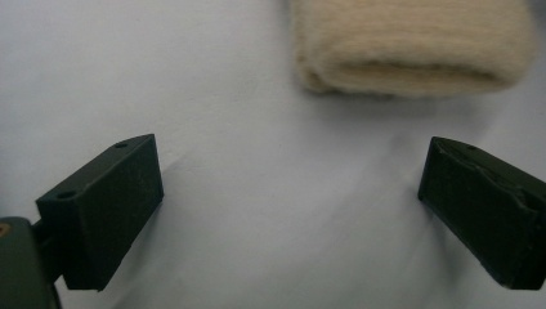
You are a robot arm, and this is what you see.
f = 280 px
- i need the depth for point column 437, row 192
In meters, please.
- ~0.083 meters.
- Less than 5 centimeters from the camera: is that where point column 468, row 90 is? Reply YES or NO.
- NO.
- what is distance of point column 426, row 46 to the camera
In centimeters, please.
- ~8.0 centimeters.
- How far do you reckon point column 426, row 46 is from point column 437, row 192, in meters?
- ~0.043 meters.
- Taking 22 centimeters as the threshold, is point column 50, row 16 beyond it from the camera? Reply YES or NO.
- NO.
